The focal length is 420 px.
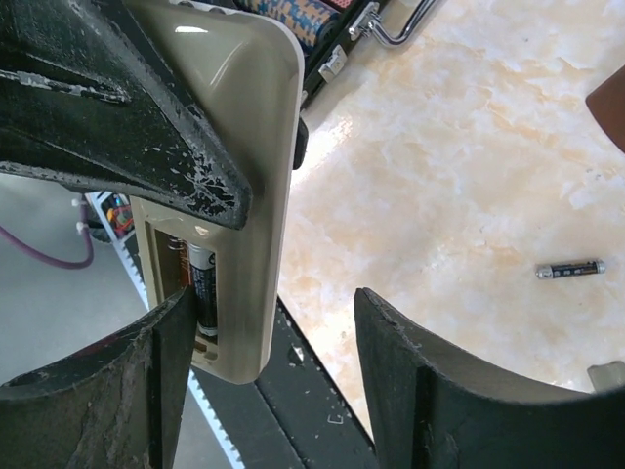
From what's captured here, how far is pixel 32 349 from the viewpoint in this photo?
487 millimetres

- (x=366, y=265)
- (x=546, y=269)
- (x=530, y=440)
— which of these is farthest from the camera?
(x=366, y=265)

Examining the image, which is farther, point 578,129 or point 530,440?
point 578,129

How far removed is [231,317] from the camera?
0.437 ft

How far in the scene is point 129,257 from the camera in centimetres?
45.5

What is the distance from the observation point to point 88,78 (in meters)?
0.09

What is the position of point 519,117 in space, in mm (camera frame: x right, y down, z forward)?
(165, -94, 348)

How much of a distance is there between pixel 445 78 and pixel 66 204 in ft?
1.45

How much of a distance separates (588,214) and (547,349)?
106 mm

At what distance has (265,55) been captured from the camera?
0.08 meters

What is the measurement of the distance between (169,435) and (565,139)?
1.148ft

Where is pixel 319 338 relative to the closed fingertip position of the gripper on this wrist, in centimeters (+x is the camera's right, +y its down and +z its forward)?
(1.9, 7.3, 23.6)

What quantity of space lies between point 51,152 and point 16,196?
53.7 cm

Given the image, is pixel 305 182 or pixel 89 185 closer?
pixel 89 185

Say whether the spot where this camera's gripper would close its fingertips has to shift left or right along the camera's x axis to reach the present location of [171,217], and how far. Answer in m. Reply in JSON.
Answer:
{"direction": "left", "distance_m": 0.025}

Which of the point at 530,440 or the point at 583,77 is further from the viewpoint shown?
the point at 583,77

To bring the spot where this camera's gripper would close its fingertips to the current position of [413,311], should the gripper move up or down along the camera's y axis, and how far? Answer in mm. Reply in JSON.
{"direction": "down", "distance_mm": 43}

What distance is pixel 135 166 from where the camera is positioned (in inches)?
3.72

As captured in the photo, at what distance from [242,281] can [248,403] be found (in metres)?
0.31

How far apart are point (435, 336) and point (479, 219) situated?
0.895 ft

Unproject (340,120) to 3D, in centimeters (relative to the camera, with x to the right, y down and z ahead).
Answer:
(2.5, -10.6, 39.6)

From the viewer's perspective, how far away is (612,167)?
32.5cm

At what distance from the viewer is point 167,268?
5.19 inches

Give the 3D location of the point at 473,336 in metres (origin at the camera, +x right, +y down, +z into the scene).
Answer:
(0.128, 0.082, 0.344)

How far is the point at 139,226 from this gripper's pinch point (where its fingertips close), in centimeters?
5.2

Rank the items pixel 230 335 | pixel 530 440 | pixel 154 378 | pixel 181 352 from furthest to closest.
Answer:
pixel 230 335 → pixel 181 352 → pixel 154 378 → pixel 530 440

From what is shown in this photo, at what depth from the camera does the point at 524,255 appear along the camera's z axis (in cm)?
33.8
